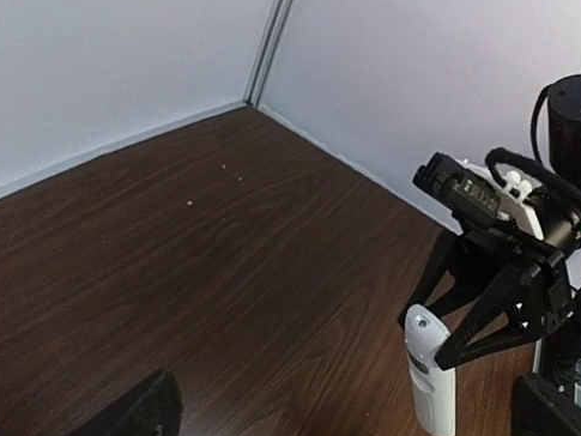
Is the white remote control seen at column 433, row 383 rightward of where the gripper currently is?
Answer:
yes
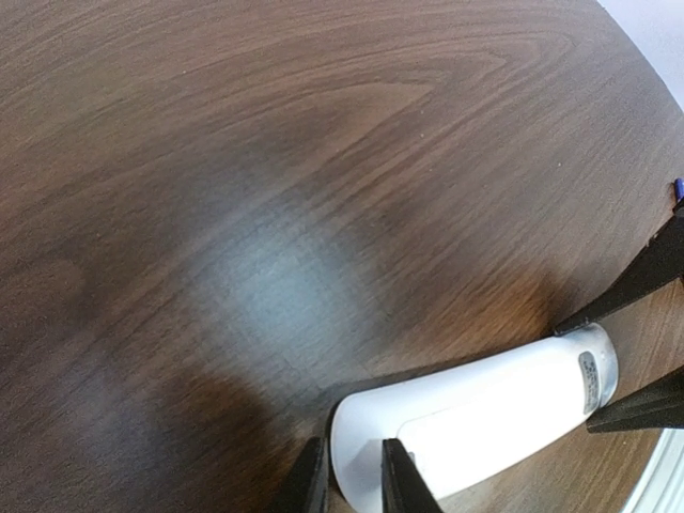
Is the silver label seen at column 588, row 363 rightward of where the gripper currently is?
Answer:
yes
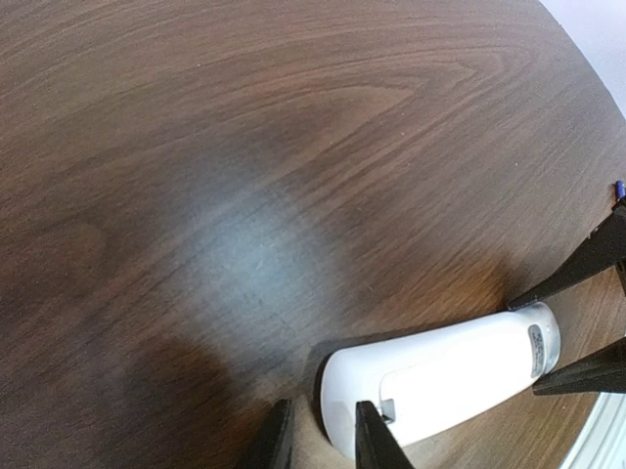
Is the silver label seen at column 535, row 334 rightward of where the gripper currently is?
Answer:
yes
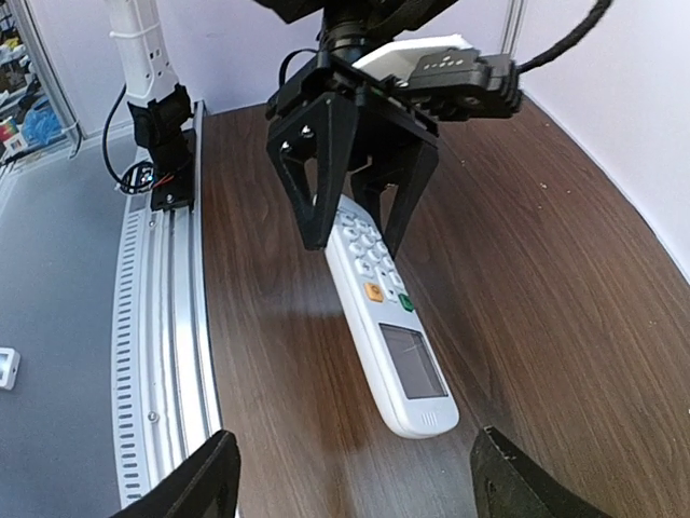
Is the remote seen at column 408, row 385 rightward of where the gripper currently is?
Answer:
yes
